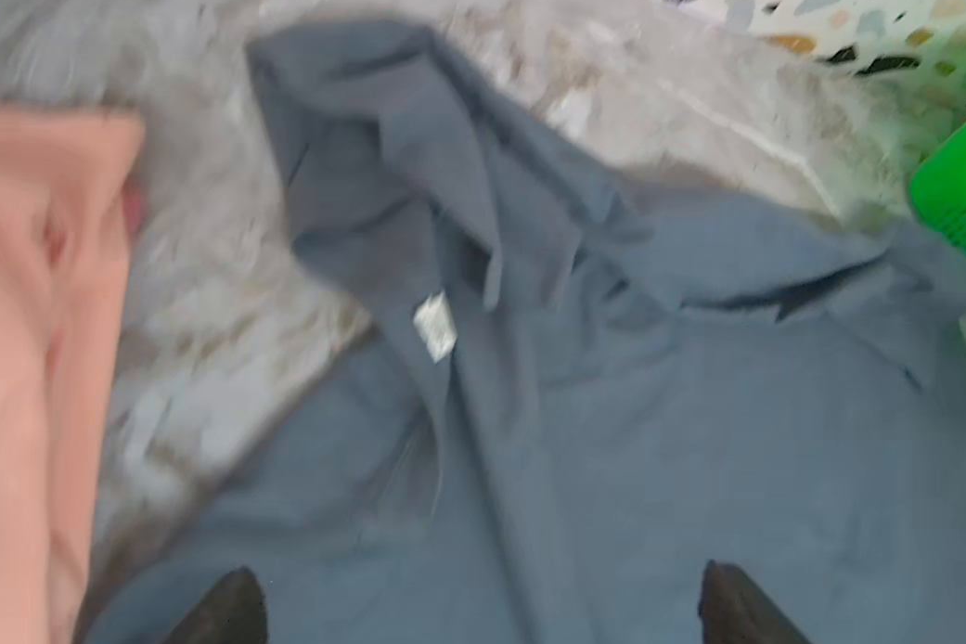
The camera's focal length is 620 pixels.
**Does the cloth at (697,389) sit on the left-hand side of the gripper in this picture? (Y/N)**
N

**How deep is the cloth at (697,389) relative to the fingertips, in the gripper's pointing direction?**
0.252 m

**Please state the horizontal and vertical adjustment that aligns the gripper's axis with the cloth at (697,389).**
right by 0.138 m and down by 0.165 m

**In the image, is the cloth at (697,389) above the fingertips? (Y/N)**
Y

